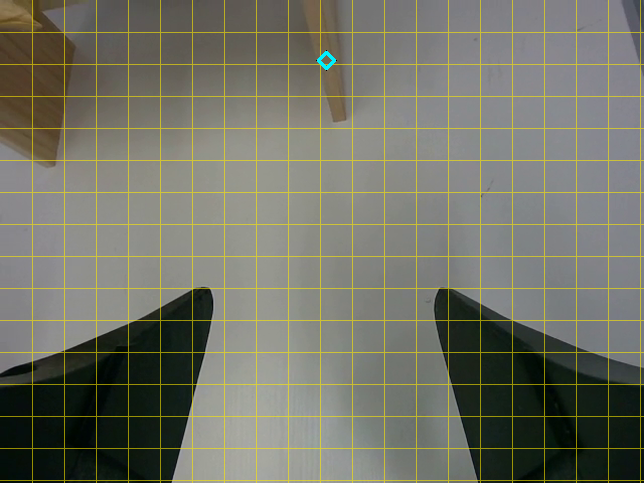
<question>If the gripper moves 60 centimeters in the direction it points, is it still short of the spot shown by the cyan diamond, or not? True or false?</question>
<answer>False</answer>
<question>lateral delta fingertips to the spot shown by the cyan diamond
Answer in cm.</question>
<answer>0.3 right</answer>
